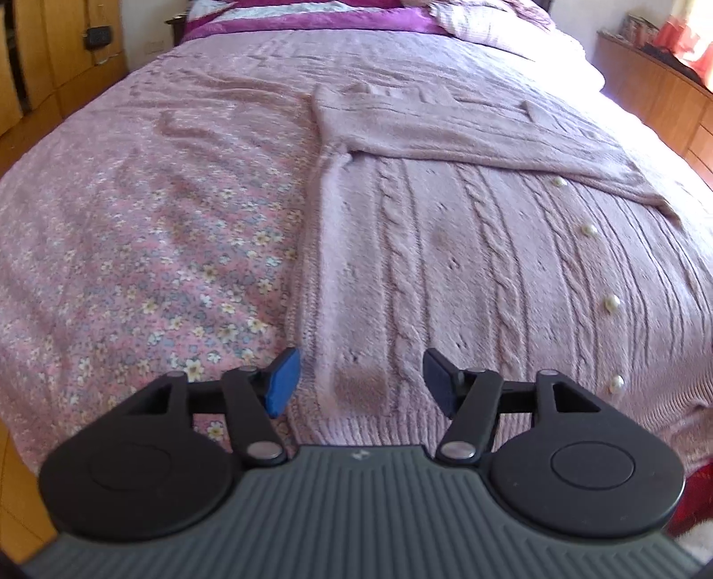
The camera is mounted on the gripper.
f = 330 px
whether the surface at (143, 181) is farther from the viewer than the pink cardigan at (446, 267) -> Yes.
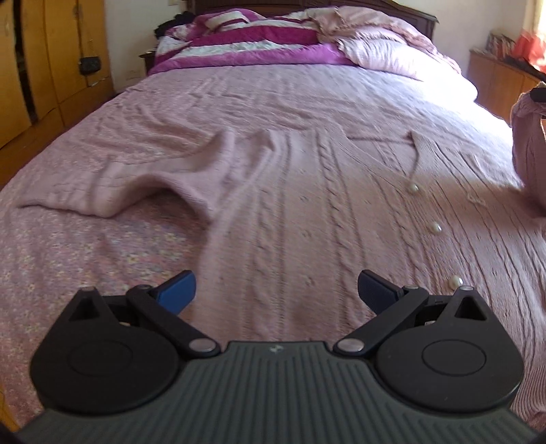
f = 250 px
whether the pink floral sheet at (68, 259) is farther from the viewer than the magenta striped quilt at (238, 41) -> No.
